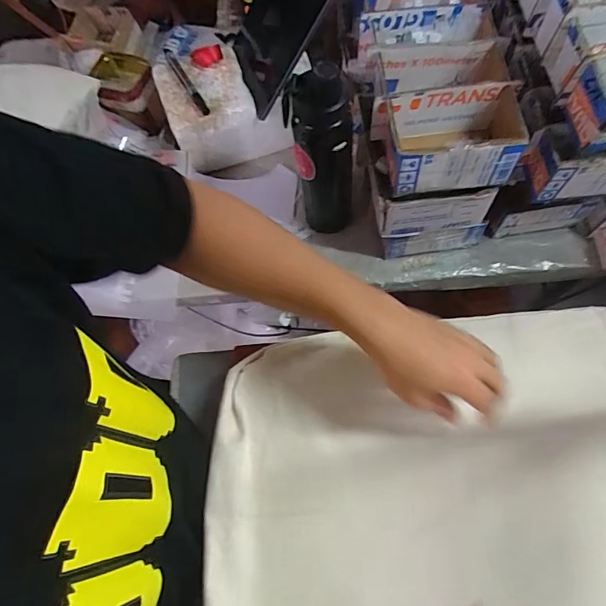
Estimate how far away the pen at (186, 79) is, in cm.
63.9
